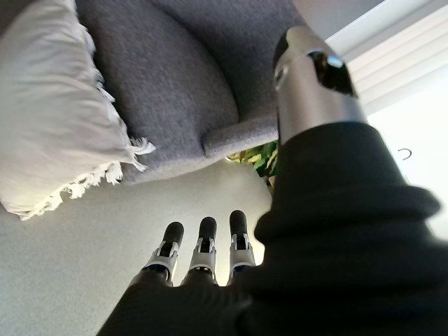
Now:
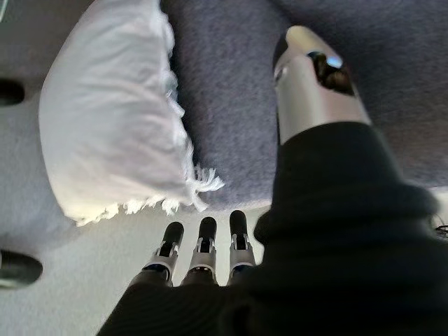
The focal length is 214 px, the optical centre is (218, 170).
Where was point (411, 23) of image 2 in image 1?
[268, 31]
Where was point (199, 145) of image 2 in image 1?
[130, 122]
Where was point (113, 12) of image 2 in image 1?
[40, 24]
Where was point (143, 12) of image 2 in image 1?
[66, 24]
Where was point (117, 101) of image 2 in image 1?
[56, 91]
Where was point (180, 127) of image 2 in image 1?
[113, 110]
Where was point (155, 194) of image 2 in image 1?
[101, 162]
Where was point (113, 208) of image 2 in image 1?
[58, 198]
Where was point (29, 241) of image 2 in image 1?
out of view
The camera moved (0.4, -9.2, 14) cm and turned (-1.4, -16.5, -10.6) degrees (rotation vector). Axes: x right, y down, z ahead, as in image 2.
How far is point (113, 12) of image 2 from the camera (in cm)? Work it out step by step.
Match in image 1: (40, 24)
Lens distortion: small
Without the rotation = (40, 24) rotated by (1.4, 16.5, 10.6) degrees = (148, 18)
Parallax in x = 148 - 113 = 35 px
Pixels from centre = 148 - 218 = -70 px
Depth = (focal length · move right - pixels from centre · move ahead) / parallax = (214 · 0.4 - (-70) · 14) / 35 = (85.6 - (-980)) / 35 = 1065.6 / 35 = 30.4 cm
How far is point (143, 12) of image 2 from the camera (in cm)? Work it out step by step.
Match in image 1: (66, 24)
Lens distortion: small
Without the rotation = (66, 24) rotated by (1.4, 16.5, 10.6) degrees = (168, 18)
Parallax in x = 168 - 143 = 25 px
Pixels from centre = 168 - 218 = -50 px
Depth = (focal length · move right - pixels from centre · move ahead) / parallax = (214 · 0.4 - (-50) · 14) / 25 = (85.6 - (-700)) / 25 = 785.6 / 25 = 31.4 cm
